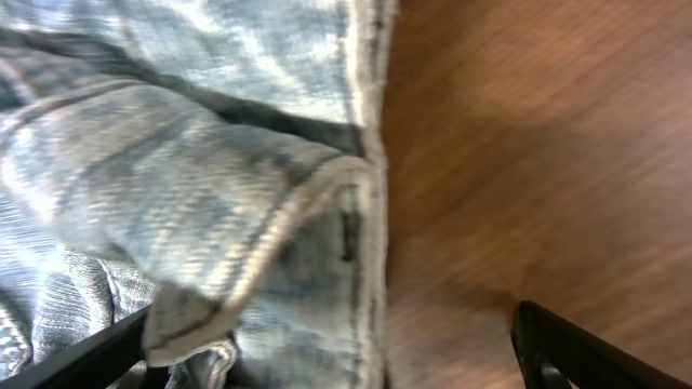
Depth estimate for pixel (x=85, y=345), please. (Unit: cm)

Approx. 6.8 centimeters.

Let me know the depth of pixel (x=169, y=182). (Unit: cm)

Approx. 8.6 centimeters.

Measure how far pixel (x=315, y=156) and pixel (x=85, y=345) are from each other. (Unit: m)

Approx. 0.061 meters.

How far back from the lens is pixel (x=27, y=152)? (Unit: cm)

Approx. 9.8 centimeters.

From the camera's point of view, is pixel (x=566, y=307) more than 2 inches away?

Yep.

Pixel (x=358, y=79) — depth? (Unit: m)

Approx. 0.088 meters.

